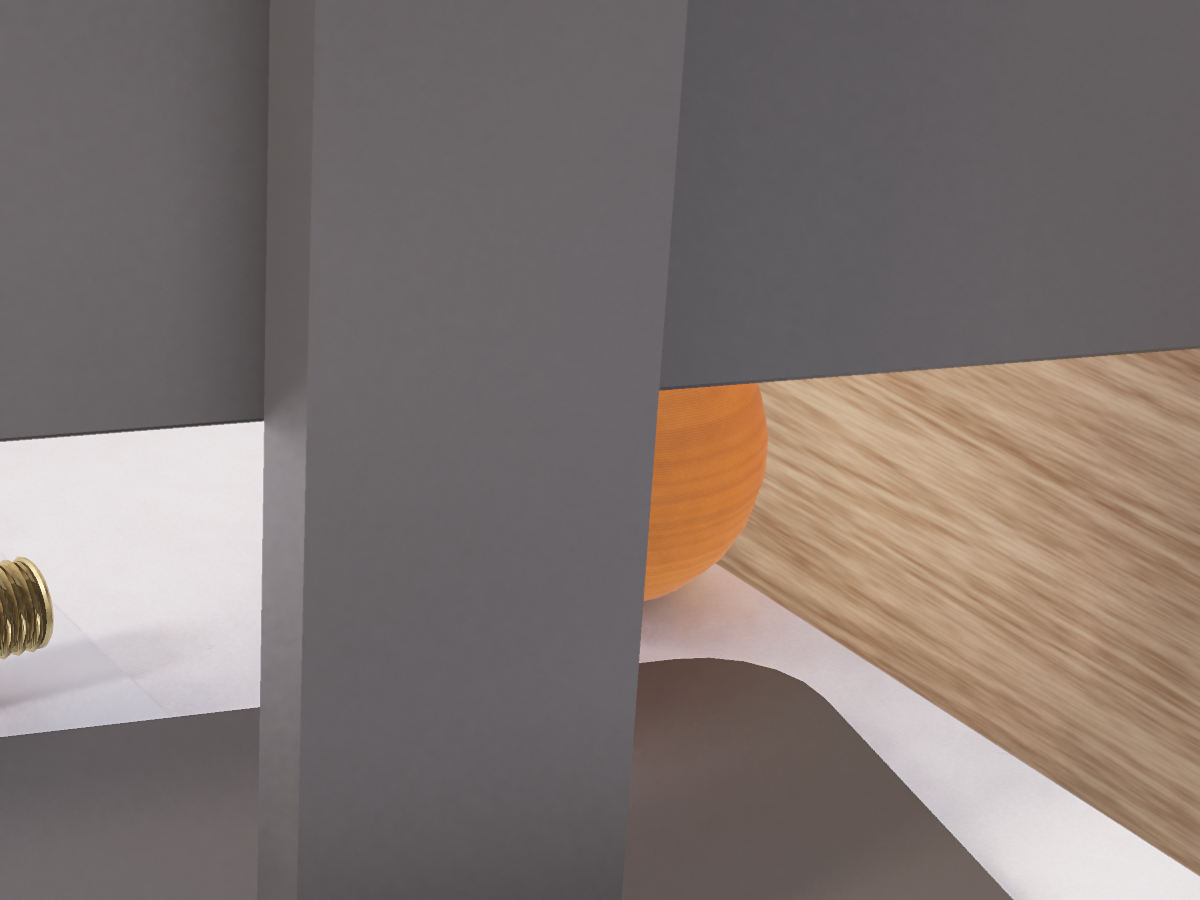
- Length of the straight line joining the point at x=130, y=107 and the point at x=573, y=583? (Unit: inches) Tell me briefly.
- It comes to 3.9 inches.
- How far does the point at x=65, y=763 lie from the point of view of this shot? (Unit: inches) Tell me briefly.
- 20.0 inches or so.
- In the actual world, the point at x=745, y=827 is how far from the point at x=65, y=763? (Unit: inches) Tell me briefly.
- The distance is about 5.1 inches.
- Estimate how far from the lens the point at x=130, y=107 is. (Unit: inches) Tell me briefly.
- 15.2 inches from the camera.
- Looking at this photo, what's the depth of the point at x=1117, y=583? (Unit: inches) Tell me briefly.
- 34.4 inches or so.
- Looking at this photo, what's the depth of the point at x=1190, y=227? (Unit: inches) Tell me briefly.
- 18.2 inches or so.
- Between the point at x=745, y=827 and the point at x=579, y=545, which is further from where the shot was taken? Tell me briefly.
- The point at x=745, y=827.
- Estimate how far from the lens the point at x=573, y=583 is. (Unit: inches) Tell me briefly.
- It's 16.3 inches away.
